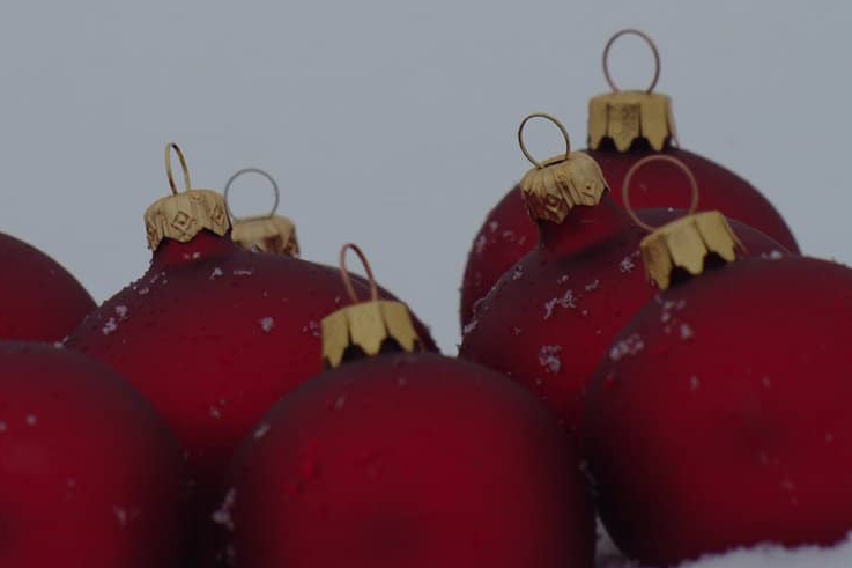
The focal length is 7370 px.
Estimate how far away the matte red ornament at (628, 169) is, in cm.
124.1
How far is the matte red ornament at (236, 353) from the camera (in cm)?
117.2
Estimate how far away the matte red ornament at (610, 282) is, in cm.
118.0
